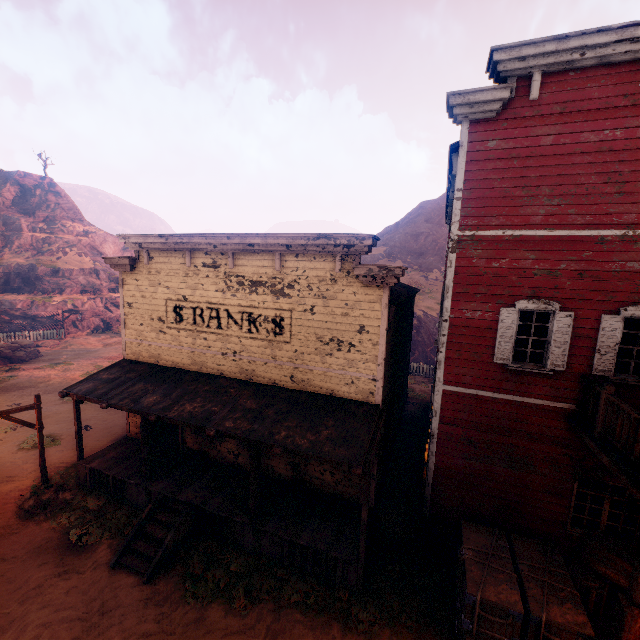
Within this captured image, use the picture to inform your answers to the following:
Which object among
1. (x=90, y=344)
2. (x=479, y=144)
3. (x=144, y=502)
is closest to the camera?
(x=479, y=144)

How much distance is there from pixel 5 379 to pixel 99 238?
37.7 meters

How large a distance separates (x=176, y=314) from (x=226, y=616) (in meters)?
8.59

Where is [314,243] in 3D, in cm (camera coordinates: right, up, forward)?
(-15, 212, 888)

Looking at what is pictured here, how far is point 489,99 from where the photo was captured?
23.4ft

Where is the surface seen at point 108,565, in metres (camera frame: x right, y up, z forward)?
(-5.62, -6.53, 8.51)

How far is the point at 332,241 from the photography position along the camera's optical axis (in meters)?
8.69

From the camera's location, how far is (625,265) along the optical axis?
691 centimetres

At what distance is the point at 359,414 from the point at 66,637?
795 cm

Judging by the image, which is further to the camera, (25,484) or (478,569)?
(25,484)

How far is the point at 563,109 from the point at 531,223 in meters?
2.41

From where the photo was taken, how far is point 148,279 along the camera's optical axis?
11.6m

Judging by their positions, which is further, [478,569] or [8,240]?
[8,240]

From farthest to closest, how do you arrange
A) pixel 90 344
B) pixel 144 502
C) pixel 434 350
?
pixel 90 344
pixel 434 350
pixel 144 502

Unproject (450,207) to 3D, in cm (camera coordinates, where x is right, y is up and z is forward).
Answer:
(525, 452, 1287)

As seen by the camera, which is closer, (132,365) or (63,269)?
(132,365)

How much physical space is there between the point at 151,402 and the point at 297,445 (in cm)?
496

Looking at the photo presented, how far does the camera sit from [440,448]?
28.8ft

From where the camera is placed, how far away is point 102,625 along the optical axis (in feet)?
23.2

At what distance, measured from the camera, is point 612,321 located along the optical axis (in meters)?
7.06

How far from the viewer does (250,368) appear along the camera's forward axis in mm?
10508

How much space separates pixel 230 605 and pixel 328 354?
6.52 metres

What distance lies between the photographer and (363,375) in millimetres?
9164
